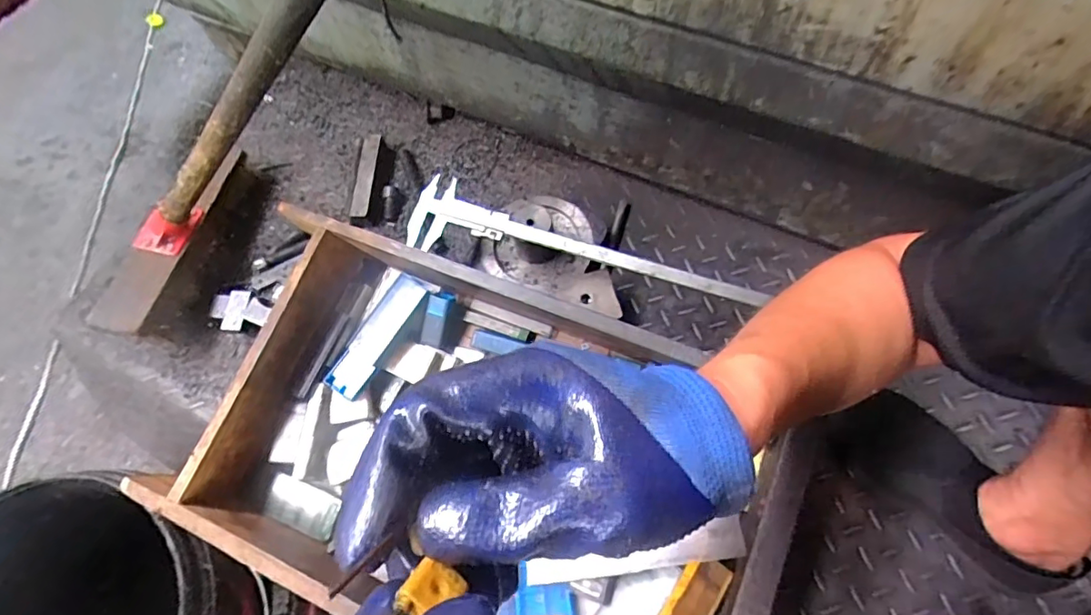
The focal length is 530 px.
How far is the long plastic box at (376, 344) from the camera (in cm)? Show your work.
Edge pixels: (423, 281), (338, 393)
True span ≈ 14.9 cm
Span in the image = √((423 − 338)² + (393 − 281)²) = 141 px
Depth = focal length × true span ÷ span in the image = 530 × 14.9 ÷ 141 = 56.0 cm
